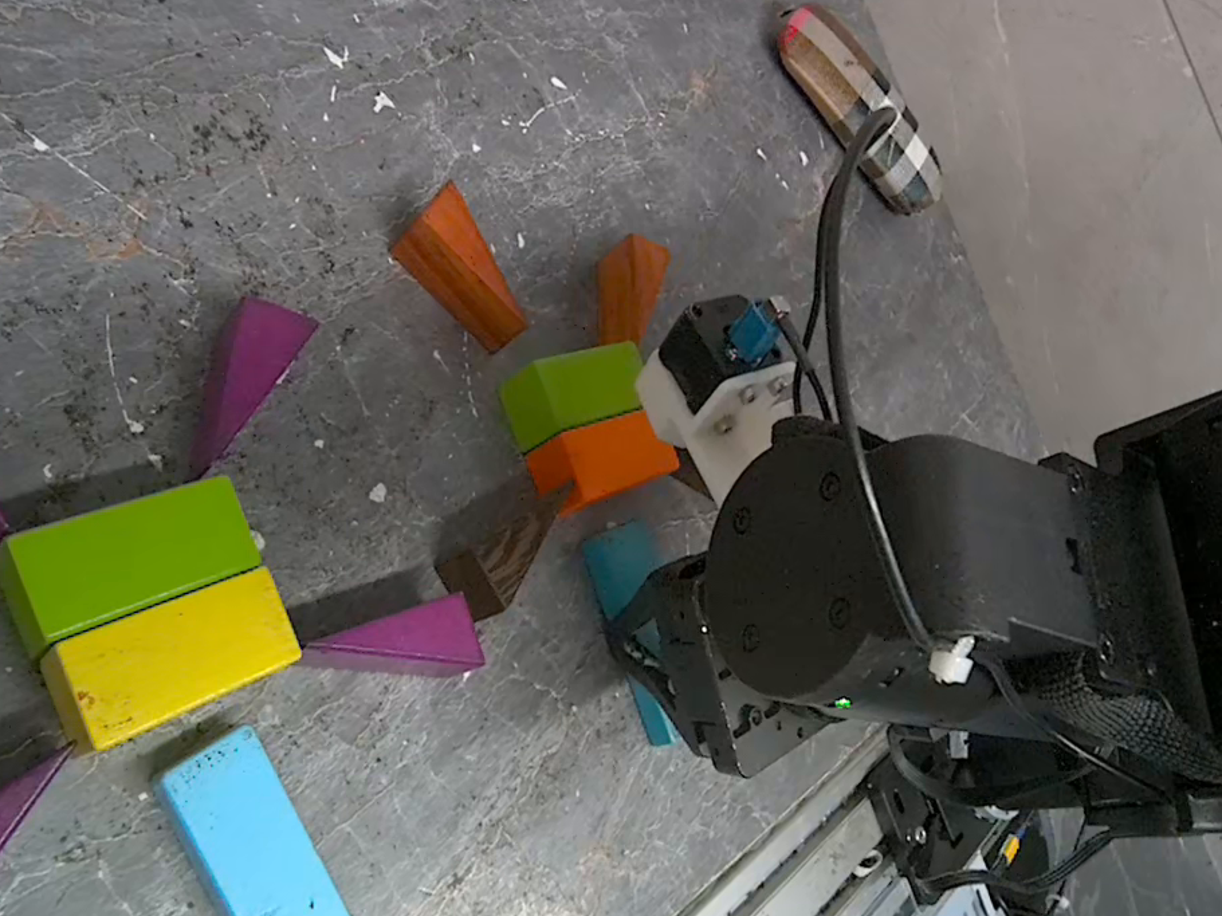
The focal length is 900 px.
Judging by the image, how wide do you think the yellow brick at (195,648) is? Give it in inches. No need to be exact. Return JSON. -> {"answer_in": 1}
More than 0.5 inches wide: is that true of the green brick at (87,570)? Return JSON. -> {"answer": true}
